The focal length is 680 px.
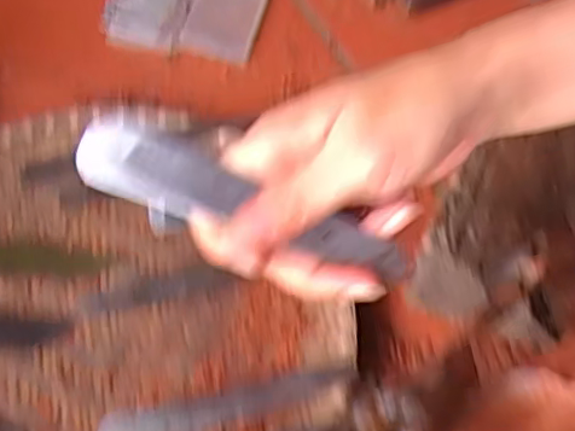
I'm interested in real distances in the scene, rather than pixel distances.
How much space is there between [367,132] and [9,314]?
32.4cm

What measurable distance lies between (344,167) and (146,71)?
0.382 metres

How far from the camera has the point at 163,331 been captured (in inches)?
18.03

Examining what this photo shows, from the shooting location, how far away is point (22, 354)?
454mm

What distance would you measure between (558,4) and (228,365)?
0.944ft

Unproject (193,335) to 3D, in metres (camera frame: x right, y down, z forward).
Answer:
(-0.061, 0.078, 0.454)

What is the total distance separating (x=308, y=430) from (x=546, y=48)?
0.832 feet

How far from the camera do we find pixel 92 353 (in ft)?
1.489

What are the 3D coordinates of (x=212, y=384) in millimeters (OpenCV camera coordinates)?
(-48, 106, 440)

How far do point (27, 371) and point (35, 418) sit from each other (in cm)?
3.2

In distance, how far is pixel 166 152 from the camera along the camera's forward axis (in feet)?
0.861

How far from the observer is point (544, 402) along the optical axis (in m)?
0.258

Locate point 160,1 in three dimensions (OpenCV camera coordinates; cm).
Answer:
(-11.9, -19.9, 62.6)

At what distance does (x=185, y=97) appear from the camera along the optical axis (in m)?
0.575

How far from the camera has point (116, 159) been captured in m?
0.262

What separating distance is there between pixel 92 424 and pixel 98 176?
22.7cm

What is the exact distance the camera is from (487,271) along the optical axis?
0.420m

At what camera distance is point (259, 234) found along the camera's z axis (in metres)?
0.249
